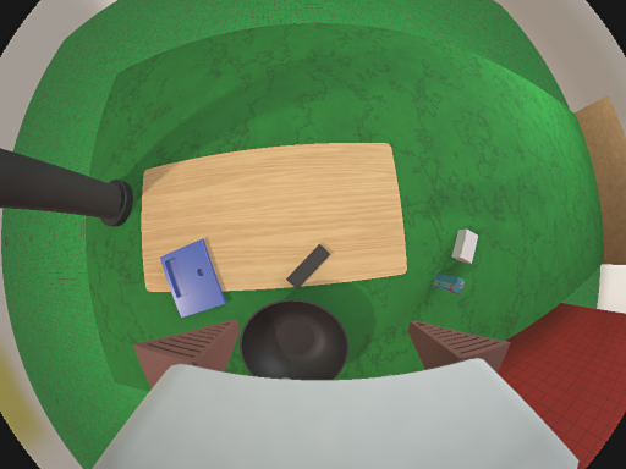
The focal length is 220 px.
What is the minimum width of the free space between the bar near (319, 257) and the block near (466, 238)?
8.7 inches
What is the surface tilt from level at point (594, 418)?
90°
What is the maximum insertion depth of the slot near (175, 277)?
0.3 inches
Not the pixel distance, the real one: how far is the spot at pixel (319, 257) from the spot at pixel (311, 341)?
5.3 inches
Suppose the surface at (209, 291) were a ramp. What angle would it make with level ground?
0°
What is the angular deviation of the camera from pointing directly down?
4°
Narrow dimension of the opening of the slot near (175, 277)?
1.0 inches
